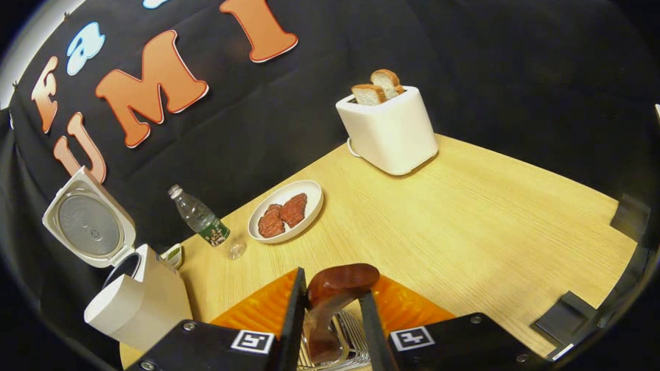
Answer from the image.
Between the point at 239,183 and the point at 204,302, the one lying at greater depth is the point at 239,183.
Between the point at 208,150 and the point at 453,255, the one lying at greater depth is the point at 208,150.
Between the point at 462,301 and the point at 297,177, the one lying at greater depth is the point at 297,177.
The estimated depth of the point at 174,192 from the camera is 15.5 inches.
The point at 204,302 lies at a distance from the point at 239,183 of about 17.2 inches.
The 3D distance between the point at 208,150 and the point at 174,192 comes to 11.0 inches.
